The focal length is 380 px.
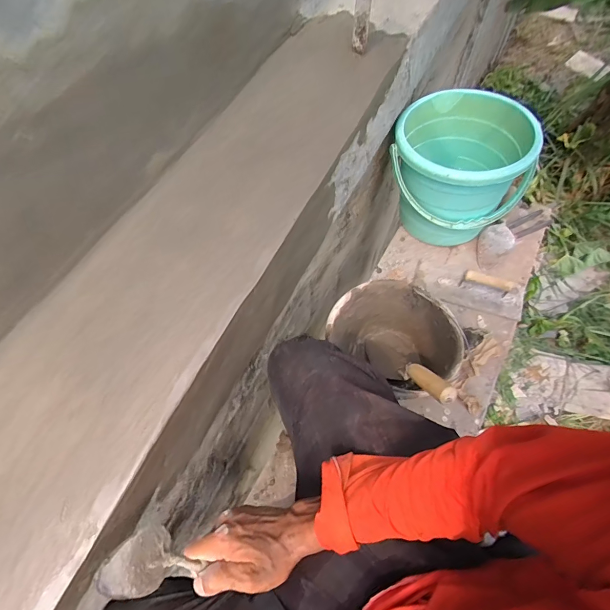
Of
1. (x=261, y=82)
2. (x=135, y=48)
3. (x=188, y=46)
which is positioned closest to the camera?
(x=135, y=48)

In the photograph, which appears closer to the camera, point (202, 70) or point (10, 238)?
point (10, 238)

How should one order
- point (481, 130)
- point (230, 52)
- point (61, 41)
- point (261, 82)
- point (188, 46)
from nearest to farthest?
point (61, 41) → point (188, 46) → point (230, 52) → point (261, 82) → point (481, 130)

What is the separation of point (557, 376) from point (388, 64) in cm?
216.4

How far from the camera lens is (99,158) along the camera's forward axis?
0.409m

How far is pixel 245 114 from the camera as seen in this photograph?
55.5 centimetres

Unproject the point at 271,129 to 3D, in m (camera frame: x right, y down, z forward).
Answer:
(-0.048, -0.255, 0.552)

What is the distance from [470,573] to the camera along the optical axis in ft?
1.316

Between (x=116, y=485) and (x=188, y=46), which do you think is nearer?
(x=116, y=485)

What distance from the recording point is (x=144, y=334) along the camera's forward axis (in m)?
0.420

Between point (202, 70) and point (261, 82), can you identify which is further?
point (261, 82)

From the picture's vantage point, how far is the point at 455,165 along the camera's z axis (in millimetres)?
1064

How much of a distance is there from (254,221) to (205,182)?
0.088 meters

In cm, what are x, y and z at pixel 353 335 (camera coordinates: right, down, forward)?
(11.2, 7.0, 86.9)

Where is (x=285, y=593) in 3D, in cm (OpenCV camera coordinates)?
(-2.4, 35.9, 47.0)

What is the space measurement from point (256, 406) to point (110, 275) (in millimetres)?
497

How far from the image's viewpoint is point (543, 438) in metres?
0.329

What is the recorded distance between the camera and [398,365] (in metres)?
0.775

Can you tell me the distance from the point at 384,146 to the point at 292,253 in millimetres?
566

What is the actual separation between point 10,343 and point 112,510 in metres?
0.208

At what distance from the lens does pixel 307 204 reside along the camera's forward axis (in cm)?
50.2

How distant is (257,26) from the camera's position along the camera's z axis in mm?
552

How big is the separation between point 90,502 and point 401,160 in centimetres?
82.5
